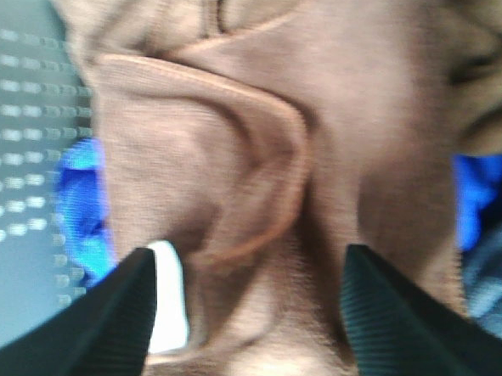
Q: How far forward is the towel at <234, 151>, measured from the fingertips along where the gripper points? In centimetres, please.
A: 4.5 cm
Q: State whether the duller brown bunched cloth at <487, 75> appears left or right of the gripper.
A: right
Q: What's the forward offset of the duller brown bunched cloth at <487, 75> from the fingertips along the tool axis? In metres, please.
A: 0.026 m
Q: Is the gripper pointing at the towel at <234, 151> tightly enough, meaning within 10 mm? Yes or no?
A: no
